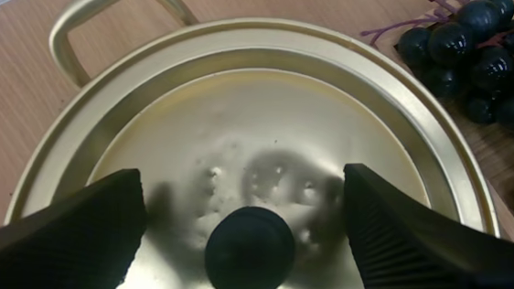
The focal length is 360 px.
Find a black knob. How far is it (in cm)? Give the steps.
Location: (250, 253)
Endpoints: (215, 288), (283, 220)
Size in pixels = √((283 - 215)² + (288 - 220)²) = 96 px
True size ≈ 2.6 cm
Distance from the camera = focal length · true size / size in pixels = 360 · 2.6 / 96 = 9.8 cm
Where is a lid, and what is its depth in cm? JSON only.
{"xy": [262, 118], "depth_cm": 13.7}
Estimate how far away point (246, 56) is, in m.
0.143
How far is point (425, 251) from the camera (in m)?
0.064
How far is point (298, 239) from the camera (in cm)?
12.2
